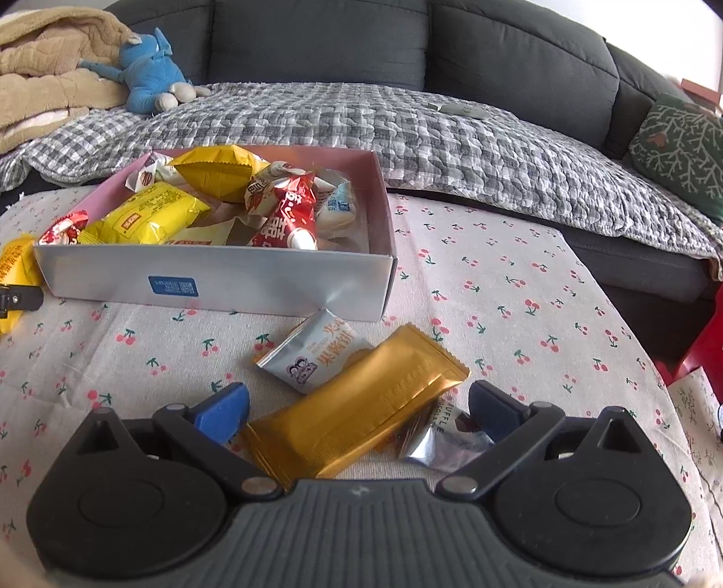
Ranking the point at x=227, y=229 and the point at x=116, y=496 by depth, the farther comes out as the point at x=227, y=229.
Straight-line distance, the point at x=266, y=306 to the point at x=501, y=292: 168 millimetres.
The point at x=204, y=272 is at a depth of 174 millimetres.
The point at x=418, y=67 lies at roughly 733 millimetres from the camera.
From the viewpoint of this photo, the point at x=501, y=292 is 241 millimetres away.
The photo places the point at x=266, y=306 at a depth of 192 millimetres.
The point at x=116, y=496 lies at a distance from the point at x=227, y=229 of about 208 millimetres.
